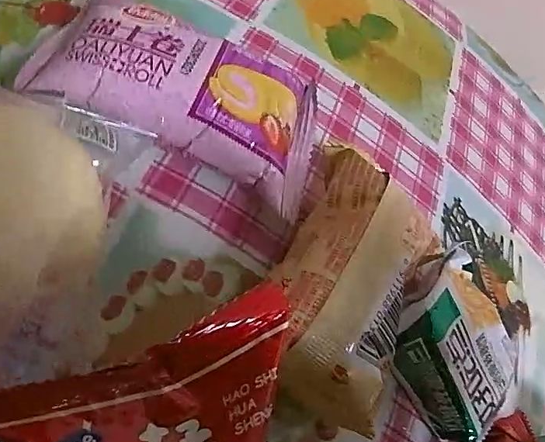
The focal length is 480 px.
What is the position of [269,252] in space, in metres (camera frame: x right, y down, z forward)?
(-0.001, 0.011, 0.175)

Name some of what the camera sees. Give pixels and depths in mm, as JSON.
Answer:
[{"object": "purple Swiss roll packet", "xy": [166, 84], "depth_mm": 147}]

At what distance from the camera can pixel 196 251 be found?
16.2 cm

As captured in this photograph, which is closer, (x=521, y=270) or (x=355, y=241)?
(x=355, y=241)

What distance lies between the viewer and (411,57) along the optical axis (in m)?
0.28

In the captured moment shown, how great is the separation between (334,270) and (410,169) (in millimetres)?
119

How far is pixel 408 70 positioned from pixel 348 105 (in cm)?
6.9

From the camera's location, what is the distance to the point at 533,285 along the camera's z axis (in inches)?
10.19

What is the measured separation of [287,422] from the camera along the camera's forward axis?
151 millimetres

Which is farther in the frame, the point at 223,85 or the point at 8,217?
the point at 223,85

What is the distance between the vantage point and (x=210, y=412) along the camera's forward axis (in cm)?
8.8

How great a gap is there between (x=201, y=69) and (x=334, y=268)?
7.7 centimetres

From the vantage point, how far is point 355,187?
0.16m

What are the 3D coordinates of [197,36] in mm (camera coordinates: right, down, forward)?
(-23, -66, 160)

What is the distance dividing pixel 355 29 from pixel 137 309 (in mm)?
213

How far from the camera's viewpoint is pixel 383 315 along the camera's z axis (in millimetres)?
138

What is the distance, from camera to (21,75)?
0.467ft

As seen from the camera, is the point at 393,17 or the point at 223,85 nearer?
the point at 223,85
